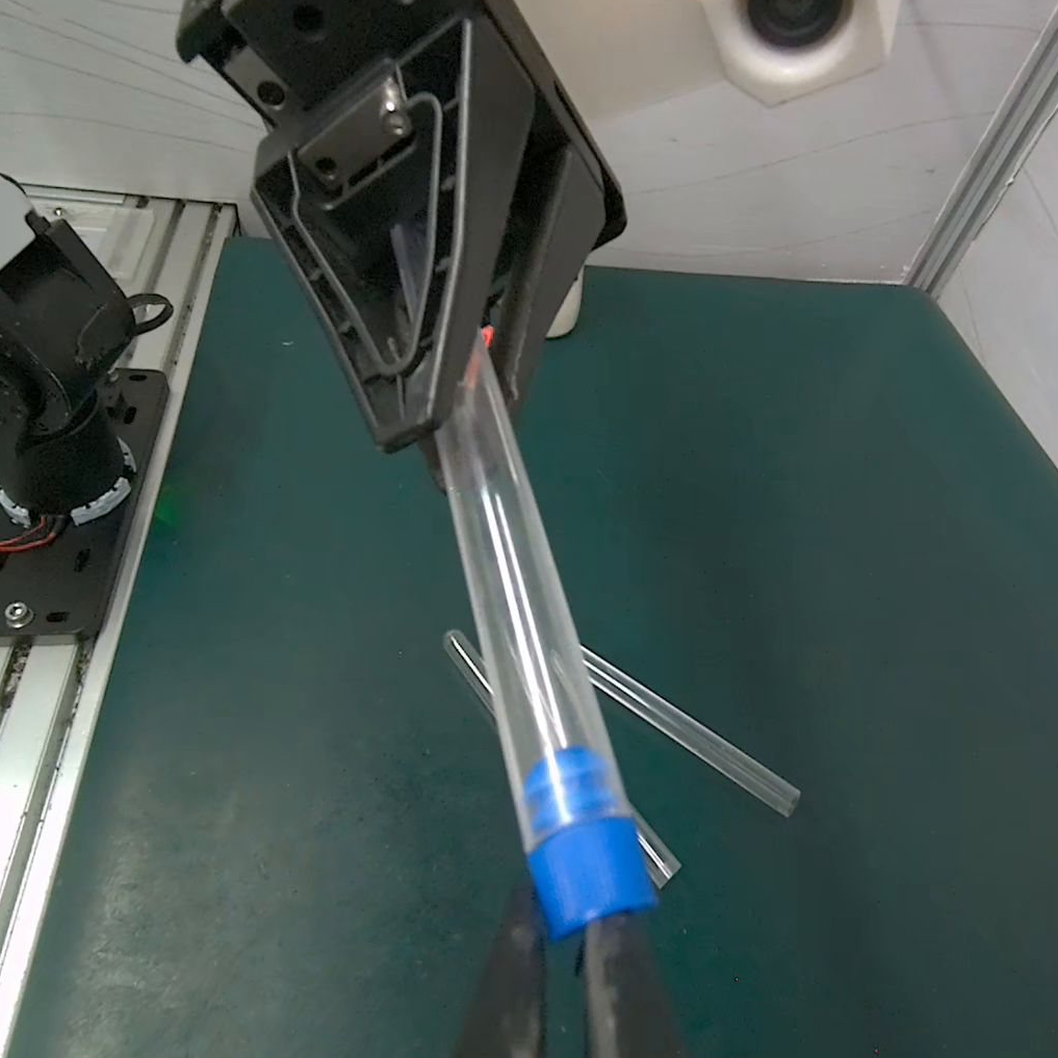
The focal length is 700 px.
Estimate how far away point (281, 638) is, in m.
0.40
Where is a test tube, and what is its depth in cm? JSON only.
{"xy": [575, 818], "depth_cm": 9.1}
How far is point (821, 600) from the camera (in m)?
0.50
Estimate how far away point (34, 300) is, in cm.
33.4
